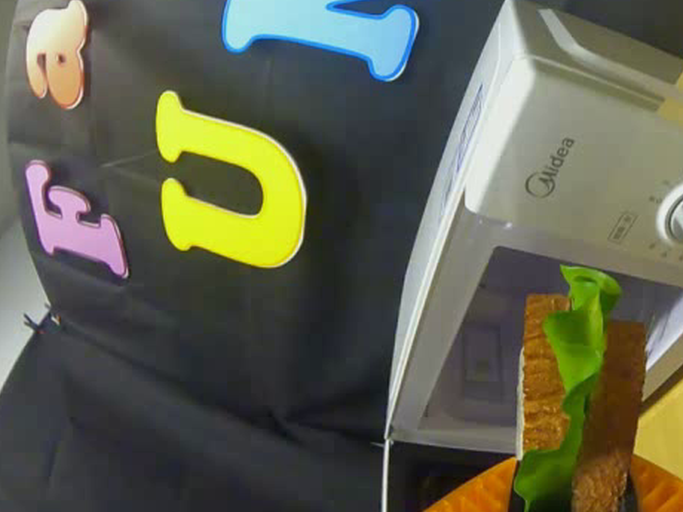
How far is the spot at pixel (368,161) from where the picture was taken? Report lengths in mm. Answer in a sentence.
The camera sees the spot at pixel (368,161) at a depth of 652 mm.
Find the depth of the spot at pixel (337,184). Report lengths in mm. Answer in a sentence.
From the lens, the spot at pixel (337,184) is about 694 mm away.
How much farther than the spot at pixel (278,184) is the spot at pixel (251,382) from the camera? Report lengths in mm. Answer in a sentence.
Seen from the camera, the spot at pixel (251,382) lies further off than the spot at pixel (278,184) by about 265 mm.
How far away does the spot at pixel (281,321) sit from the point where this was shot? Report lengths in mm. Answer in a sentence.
The spot at pixel (281,321) is at a depth of 904 mm.
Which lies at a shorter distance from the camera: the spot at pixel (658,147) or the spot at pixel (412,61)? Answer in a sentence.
When the spot at pixel (658,147) and the spot at pixel (412,61) are compared by distance to the camera, the closer is the spot at pixel (658,147).
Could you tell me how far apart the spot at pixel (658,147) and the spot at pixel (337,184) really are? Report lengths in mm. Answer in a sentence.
The spot at pixel (658,147) and the spot at pixel (337,184) are 548 mm apart.
